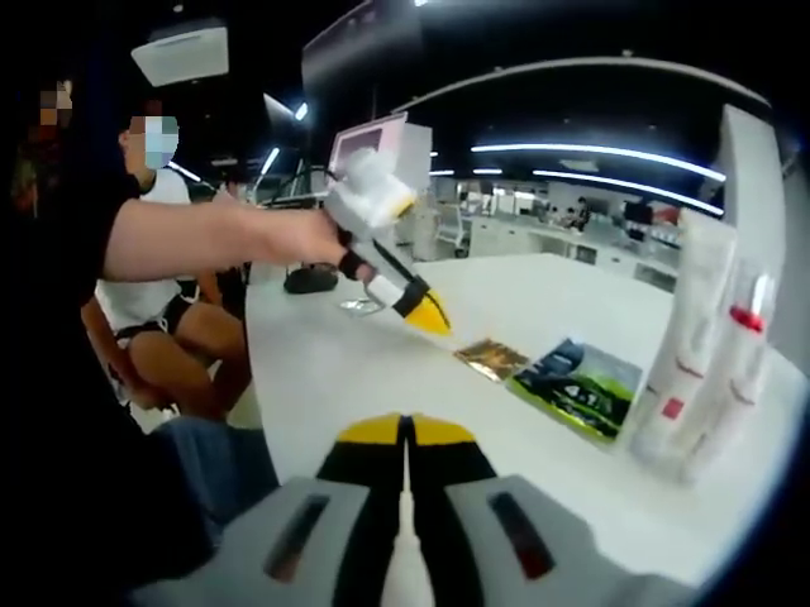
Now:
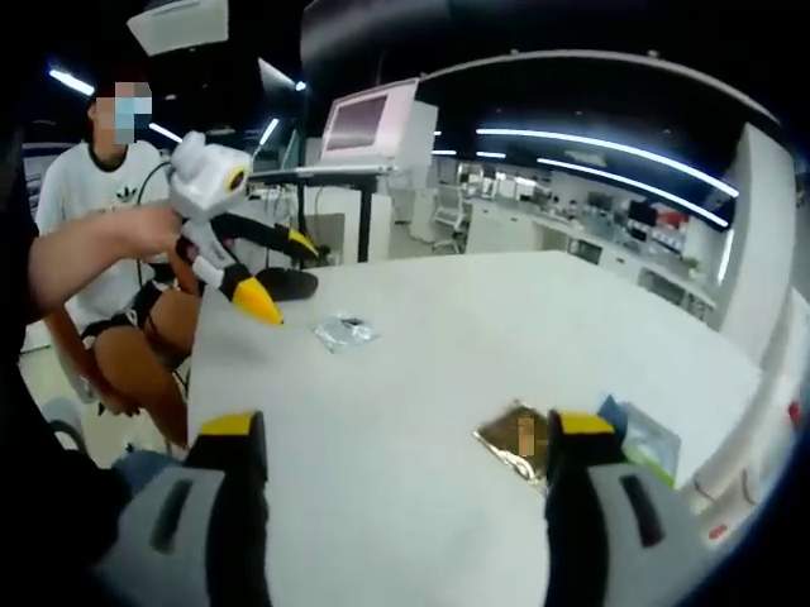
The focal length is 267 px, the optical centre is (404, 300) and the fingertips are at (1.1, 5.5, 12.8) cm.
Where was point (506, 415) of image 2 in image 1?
[481, 345]
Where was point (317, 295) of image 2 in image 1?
[337, 288]
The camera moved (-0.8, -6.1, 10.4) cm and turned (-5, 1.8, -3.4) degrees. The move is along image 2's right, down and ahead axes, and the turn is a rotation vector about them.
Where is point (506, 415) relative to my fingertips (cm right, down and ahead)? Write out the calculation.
Same point in image 1: (481, 345)
Lens distortion: too large to triangulate
Depth ≈ 19.1 cm
Right of the camera ≈ 8.4 cm
Down from the camera ≈ 9.4 cm
From the fingertips = (right, down, depth) − fingertips = (8.4, 9.4, 19.1) − (1.1, 5.5, 12.8) = (7.3, 3.9, 6.3) cm
Between the fingers? no
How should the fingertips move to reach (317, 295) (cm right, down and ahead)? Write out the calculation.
Same point in image 1: (337, 288)
Lens distortion: small
Without the rotation = (337, 288) rotated by (5, -1.8, 3.4) degrees = (329, 260)
Disparity in y = 260 − 295 = -35 px
Pixels from centre = 260 − 300 = -40 px
Depth = (focal length × move down − pixels from centre × move ahead) / disparity = (267 × (-6.1) − (-40) × 10.4) / (-35) = (-1628.7 − (-416)) / (-35) = -1212.7 / (-35) = 34.6 cm
Right of the camera ≈ -11.7 cm
Down from the camera ≈ -0.7 cm
From the fingertips = (right, down, depth) − fingertips = (-11.7, -0.7, 34.6) − (1.1, 5.5, 12.8) = (-12.8, -6.2, 21.8) cm
Between the fingers? no
